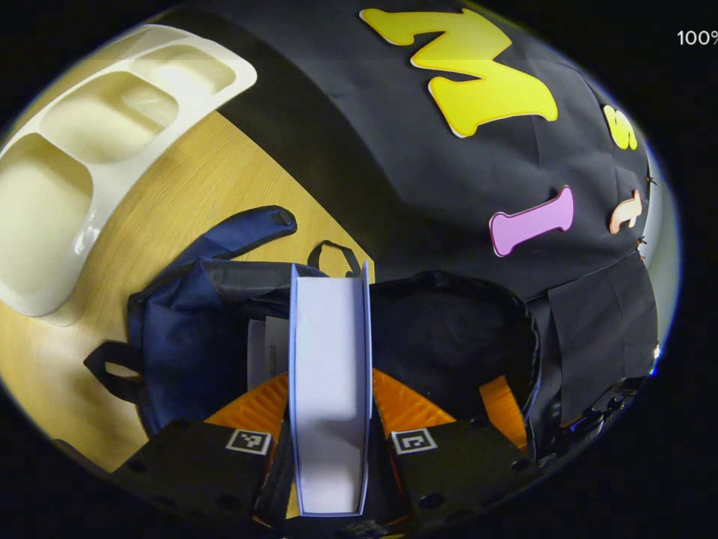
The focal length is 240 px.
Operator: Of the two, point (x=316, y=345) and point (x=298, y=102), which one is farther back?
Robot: point (x=298, y=102)
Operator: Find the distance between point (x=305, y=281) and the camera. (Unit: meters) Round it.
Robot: 0.11
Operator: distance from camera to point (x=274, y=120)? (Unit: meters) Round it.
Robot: 0.31
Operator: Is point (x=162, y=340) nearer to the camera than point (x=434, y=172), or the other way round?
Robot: point (x=162, y=340)
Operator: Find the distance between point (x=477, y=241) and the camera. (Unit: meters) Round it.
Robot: 0.55
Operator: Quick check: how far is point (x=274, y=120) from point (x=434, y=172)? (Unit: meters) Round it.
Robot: 0.31
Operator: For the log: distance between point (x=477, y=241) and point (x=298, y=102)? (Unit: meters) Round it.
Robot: 0.53
